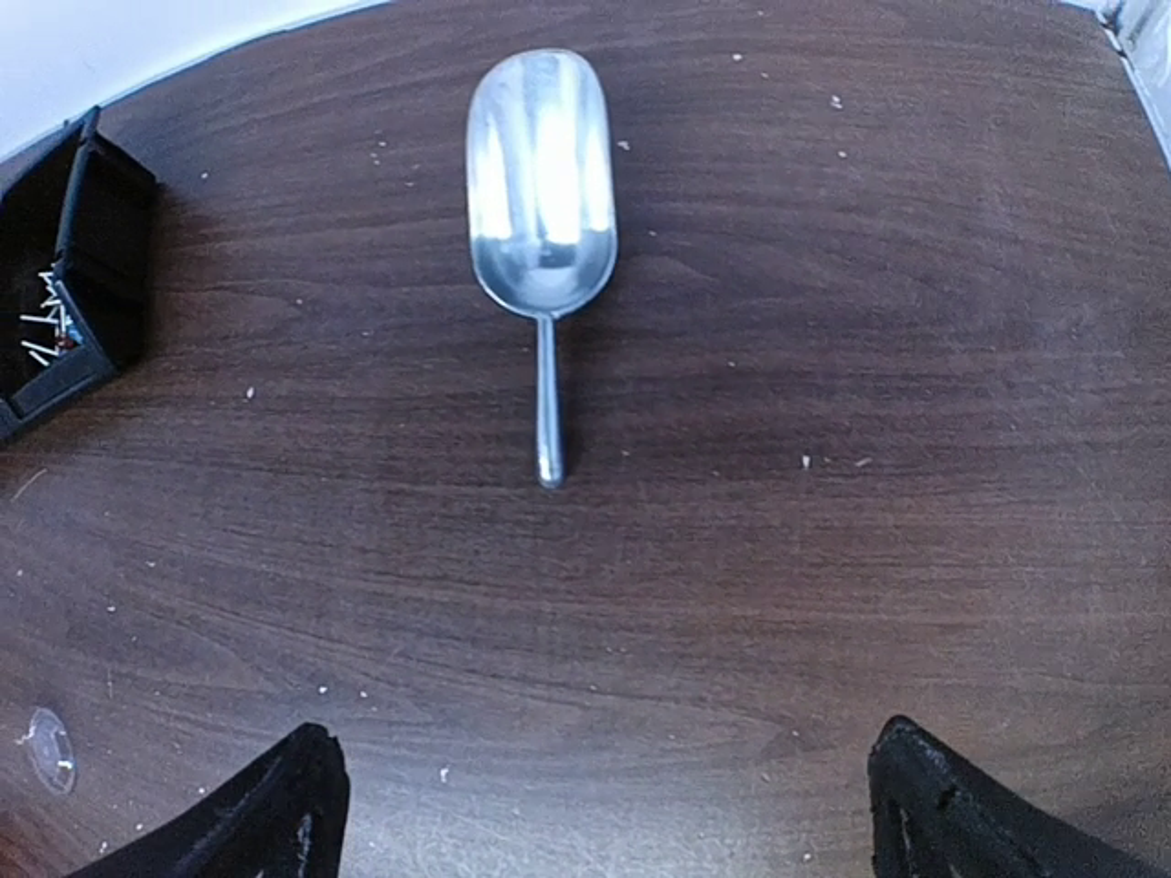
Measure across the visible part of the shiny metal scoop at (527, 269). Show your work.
True span: about 5.4 cm
Edges: (476, 273), (613, 265)
Span in the image = sqrt((613 - 476)^2 + (273 - 265)^2) = 137 px
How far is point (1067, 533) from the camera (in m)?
0.208
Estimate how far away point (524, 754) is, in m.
0.226
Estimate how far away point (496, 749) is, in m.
0.228
